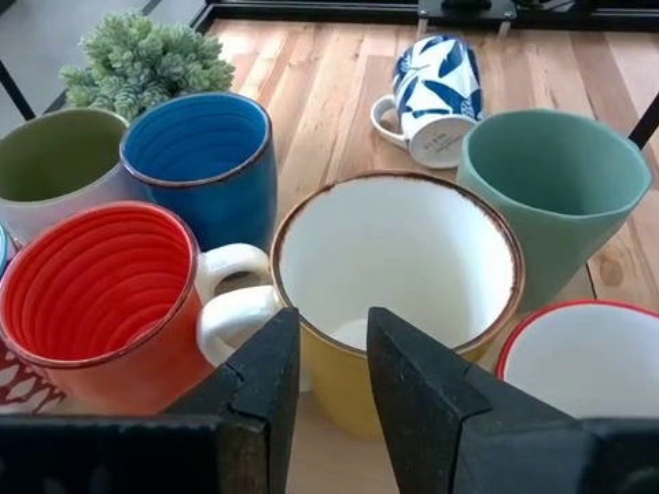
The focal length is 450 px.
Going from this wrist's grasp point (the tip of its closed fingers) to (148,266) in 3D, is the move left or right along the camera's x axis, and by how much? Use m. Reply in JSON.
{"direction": "left", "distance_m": 0.099}

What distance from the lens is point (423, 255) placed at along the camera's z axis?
206 mm

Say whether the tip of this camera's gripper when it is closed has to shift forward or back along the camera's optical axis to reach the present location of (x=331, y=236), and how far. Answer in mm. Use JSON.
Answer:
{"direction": "forward", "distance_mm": 87}

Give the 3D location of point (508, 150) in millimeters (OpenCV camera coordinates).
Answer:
(106, -58, 273)

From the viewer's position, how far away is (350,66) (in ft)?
1.888

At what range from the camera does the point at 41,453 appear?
0.109 ft

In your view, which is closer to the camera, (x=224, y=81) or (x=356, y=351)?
(x=356, y=351)

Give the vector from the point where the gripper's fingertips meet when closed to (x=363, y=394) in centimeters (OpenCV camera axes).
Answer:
(1.1, 3.7, 6.4)

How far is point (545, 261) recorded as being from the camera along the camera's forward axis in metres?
0.240

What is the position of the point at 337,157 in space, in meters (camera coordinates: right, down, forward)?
(0.007, -0.092, 0.461)

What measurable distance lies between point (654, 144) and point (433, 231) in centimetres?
39.2

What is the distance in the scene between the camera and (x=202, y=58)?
39.1cm

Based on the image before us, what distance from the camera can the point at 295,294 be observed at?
0.179 m

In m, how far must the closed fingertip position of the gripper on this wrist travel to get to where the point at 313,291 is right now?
0.083

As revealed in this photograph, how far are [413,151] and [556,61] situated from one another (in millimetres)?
283

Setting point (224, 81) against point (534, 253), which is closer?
point (534, 253)

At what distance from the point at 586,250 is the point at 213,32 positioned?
1.992 feet

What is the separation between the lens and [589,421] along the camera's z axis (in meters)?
0.040

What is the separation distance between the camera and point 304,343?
6.61 inches

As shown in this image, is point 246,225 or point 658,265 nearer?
point 246,225

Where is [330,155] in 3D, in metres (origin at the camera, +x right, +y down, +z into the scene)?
(0.000, -0.094, 0.463)

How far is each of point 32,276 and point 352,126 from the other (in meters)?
0.371

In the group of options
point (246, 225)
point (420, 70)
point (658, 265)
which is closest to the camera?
point (246, 225)

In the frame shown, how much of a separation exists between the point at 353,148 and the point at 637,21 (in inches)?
17.16

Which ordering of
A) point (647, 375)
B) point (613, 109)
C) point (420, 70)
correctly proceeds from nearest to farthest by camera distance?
point (647, 375) < point (420, 70) < point (613, 109)

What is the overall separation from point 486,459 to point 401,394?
0.090ft

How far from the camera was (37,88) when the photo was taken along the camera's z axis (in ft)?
7.189
